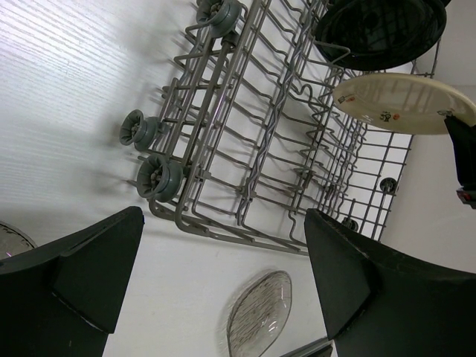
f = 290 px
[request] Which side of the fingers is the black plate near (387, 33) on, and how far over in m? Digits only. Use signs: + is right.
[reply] 0.200
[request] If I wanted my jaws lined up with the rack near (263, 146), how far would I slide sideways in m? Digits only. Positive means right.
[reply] 0.045
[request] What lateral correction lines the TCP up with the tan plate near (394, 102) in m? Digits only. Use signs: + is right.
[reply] 0.200
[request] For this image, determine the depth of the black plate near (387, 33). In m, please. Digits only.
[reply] 0.365
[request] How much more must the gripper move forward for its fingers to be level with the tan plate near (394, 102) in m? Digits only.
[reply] 0.216
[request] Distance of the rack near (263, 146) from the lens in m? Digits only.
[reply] 0.380
